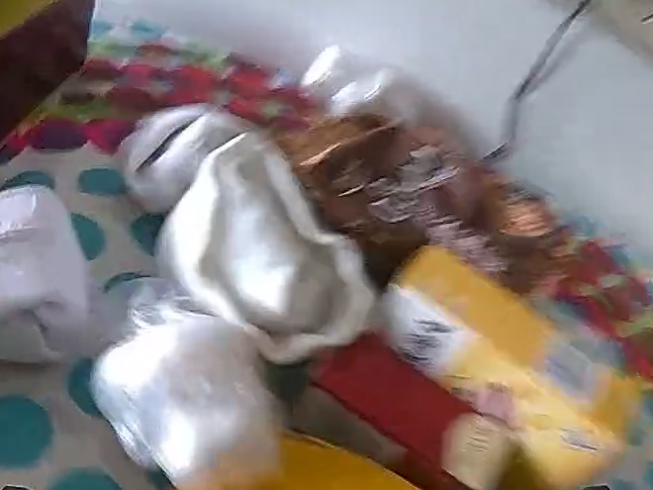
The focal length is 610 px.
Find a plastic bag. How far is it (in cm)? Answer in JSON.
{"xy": [185, 401], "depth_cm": 13.1}
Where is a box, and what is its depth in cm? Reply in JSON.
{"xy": [454, 325], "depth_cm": 17.7}
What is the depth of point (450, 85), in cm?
34.7
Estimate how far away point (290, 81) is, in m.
0.359
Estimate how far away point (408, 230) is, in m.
0.232
